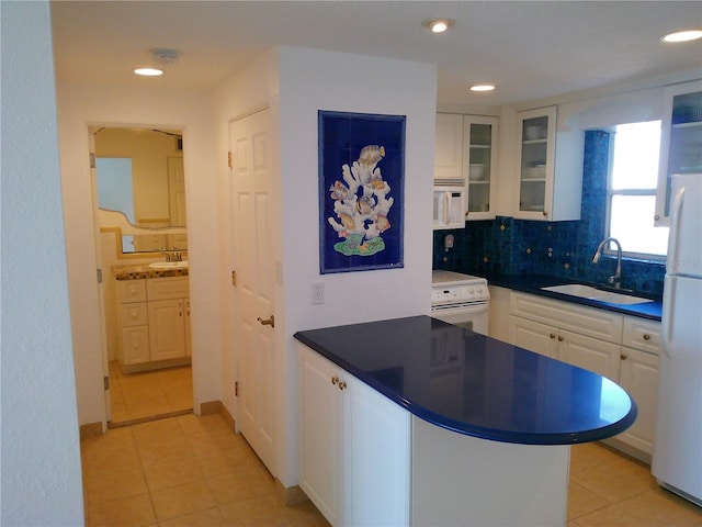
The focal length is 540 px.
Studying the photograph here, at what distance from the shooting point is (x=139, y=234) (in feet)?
16.6

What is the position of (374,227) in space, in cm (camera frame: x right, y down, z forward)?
(12, -18, 282)

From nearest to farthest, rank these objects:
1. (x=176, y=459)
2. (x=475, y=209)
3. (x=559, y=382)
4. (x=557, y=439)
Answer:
(x=557, y=439) → (x=559, y=382) → (x=176, y=459) → (x=475, y=209)

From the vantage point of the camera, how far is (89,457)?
335 centimetres

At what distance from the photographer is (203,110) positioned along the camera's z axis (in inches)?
145

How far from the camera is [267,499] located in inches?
113

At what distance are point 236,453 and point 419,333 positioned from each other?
59.7 inches

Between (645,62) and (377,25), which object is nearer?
(377,25)

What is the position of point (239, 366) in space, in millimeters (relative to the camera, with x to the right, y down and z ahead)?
(-726, 669, 3547)

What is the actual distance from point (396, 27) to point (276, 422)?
2.01 metres

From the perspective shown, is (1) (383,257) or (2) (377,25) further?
(1) (383,257)

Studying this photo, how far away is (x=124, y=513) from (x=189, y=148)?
225 cm

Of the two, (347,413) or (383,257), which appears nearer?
(347,413)

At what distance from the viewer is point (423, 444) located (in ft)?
6.31

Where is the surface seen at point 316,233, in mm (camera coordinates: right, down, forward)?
(-170, -149, 2678)

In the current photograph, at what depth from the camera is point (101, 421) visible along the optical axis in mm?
3650

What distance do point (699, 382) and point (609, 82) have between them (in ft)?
6.18

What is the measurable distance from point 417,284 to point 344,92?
109cm

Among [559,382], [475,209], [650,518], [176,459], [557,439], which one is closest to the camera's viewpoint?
[557,439]

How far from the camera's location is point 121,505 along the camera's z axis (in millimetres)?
2844

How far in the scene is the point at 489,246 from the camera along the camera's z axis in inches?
186

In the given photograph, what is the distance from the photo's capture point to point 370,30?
2.23 meters

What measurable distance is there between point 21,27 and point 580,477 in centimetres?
327
